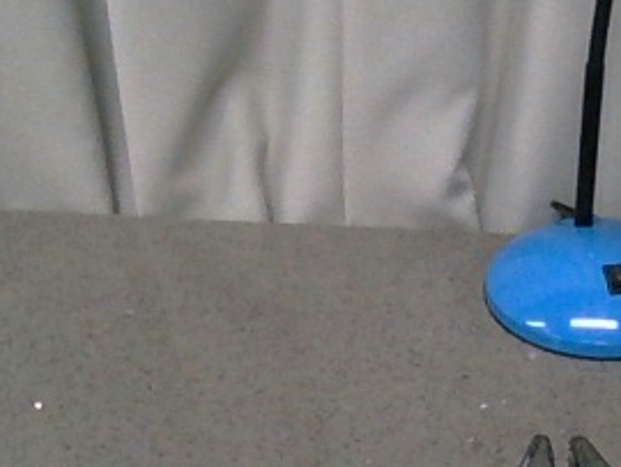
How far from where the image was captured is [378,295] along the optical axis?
0.584 metres

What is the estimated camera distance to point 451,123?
60.2 centimetres

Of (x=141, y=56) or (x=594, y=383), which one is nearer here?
(x=594, y=383)

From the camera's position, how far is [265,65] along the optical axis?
26.24 inches

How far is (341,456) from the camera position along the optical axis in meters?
0.459

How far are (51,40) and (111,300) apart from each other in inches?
7.16

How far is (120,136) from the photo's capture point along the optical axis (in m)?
0.697

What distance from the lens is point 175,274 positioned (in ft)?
2.059

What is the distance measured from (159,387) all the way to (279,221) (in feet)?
0.636

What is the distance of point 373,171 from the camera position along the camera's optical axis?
632mm

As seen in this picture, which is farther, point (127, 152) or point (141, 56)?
point (127, 152)

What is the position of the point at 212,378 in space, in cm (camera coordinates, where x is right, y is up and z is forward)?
(-5.3, -8.1, 52.5)

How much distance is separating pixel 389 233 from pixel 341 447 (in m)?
0.219

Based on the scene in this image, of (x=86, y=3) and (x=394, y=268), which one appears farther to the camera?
(x=86, y=3)

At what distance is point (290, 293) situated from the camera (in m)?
0.594

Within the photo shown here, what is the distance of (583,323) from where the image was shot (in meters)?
0.508

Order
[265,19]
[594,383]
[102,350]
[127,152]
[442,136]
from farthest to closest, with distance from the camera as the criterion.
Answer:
1. [127,152]
2. [265,19]
3. [442,136]
4. [102,350]
5. [594,383]

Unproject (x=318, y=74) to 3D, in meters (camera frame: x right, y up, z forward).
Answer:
(0.007, 0.109, 0.640)

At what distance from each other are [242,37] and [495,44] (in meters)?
0.177

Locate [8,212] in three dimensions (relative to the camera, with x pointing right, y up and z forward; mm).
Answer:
(-223, 15, 730)

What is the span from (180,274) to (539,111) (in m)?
0.261

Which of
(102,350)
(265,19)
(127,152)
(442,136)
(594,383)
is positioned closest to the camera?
(594,383)

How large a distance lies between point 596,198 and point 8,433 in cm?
38.8
